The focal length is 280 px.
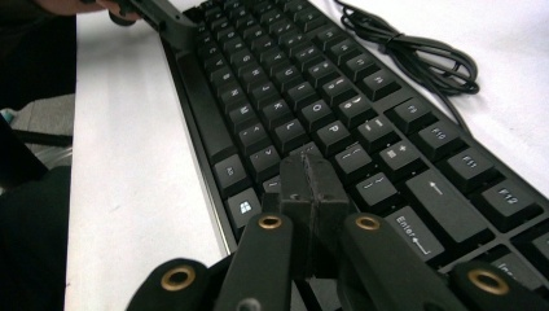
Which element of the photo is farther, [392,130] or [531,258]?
[392,130]

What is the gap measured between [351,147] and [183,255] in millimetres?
104

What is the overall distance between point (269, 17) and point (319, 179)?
0.630ft

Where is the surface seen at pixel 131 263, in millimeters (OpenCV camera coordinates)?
(-77, 58, 151)

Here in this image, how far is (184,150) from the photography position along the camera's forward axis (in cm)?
19.0

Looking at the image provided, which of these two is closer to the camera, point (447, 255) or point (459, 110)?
point (447, 255)

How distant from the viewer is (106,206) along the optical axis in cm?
17.7

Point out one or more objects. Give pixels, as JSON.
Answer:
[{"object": "cable", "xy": [416, 53]}]

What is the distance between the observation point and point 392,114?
0.149 meters

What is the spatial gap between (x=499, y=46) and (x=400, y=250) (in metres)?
0.204

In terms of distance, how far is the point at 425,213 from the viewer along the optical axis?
11.7 centimetres

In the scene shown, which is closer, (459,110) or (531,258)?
(531,258)

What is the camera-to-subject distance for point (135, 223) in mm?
165

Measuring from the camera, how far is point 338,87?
16.6 centimetres

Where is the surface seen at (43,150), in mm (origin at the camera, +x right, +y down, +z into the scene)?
(-1017, -20, 1230)

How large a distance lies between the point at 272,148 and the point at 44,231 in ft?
0.783

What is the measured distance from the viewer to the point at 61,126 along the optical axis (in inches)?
50.05

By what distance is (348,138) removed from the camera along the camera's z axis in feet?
0.480
